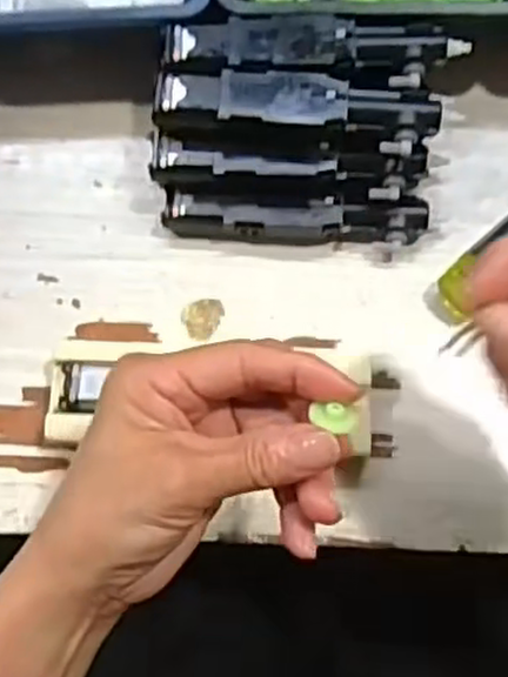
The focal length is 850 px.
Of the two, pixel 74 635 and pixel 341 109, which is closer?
pixel 74 635

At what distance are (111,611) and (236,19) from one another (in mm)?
246

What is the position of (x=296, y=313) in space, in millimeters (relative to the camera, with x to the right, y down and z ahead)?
(20, -11, 394)

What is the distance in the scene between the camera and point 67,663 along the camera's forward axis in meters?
0.290

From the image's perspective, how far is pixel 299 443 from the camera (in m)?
0.270

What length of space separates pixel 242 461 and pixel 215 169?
15.6cm

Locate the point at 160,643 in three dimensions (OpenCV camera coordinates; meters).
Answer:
(-0.051, 0.168, 0.462)

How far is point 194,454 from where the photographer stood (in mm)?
263

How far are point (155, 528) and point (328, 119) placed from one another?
0.612 ft

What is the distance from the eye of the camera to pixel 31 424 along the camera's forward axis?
383 millimetres

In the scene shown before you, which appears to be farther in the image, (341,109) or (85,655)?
(341,109)

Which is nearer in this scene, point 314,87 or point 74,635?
point 74,635

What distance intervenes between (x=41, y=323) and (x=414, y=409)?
176 millimetres

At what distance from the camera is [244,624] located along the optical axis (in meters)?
0.462

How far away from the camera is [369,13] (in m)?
0.370

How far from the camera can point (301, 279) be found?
0.398 m

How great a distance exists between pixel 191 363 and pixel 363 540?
141 millimetres

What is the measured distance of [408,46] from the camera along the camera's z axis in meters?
0.366

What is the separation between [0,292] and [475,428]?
0.227 meters

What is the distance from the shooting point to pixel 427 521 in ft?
1.223

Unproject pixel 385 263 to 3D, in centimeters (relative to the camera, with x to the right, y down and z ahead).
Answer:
(6.2, -3.5, 40.0)
